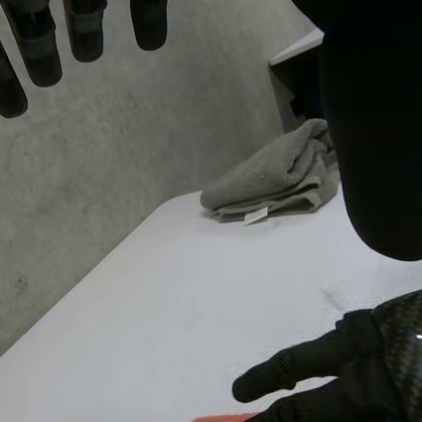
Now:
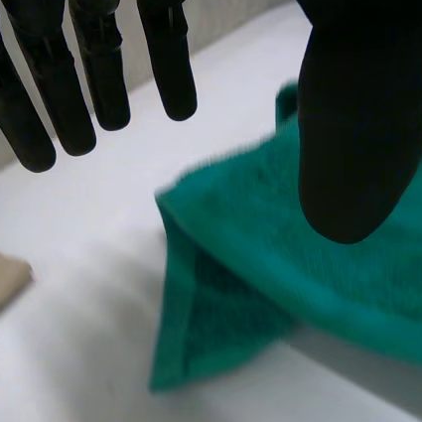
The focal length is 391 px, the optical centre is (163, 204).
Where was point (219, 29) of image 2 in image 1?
[124, 228]
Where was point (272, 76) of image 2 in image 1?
[190, 322]
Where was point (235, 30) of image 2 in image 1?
[138, 225]
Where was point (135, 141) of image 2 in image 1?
out of view
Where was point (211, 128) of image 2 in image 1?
[144, 415]
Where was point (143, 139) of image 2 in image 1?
out of view
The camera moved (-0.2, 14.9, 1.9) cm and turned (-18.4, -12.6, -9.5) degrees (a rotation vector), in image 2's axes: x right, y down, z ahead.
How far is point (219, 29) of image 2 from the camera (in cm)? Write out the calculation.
Match in image 1: (124, 228)
Lens distortion: small
With the camera's turn undone = (124, 228) rotated by (18.4, 12.6, 9.5) degrees = (218, 100)
Disparity in y = 100 − 29 = 71 px
Pixels from centre = 100 − 204 = -104 px
Depth = (focal length × move down − pixels from centre × move ahead) / disparity = (391 × 14.9 − (-104) × 1.9) / 71 = (5825.9 − (-197.6)) / 71 = 6023.5 / 71 = 84.8 cm
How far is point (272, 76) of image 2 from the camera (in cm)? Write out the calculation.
Match in image 1: (190, 322)
Lens distortion: small
With the camera's turn undone = (190, 322) rotated by (18.4, 12.6, 9.5) degrees = (267, 205)
Disparity in y = 205 − 76 = 129 px
Pixels from centre = 205 − 204 = 1 px
Depth = (focal length × move down − pixels from centre × move ahead) / disparity = (391 × 14.9 − 1 × 1.9) / 129 = (5825.9 − 1.9) / 129 = 5824 / 129 = 45.1 cm
